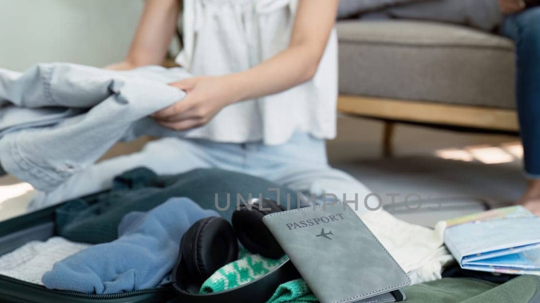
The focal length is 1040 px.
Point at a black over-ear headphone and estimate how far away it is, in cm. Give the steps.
Location: (225, 250)
Endpoints: (180, 302), (283, 209)
Size in the image = √((283 − 180)² + (302 − 209)²) = 139 px
True size ≈ 15.1 cm
Depth = focal length × true size / size in the image = 1040 × 15.1 / 139 = 113.0 cm
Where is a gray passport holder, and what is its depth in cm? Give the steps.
Location: (338, 257)
Endpoints: (272, 212), (401, 300)
Size in the image = √((401 − 272)² + (300 − 212)²) = 156 px
True size ≈ 16.3 cm
Depth = focal length × true size / size in the image = 1040 × 16.3 / 156 = 108.7 cm
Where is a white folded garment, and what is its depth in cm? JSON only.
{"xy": [33, 258], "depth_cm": 130.8}
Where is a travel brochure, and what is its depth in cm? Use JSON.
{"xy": [503, 241], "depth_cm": 120.0}
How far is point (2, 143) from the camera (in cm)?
130.5
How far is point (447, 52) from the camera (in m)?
1.90
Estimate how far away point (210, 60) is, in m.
1.59
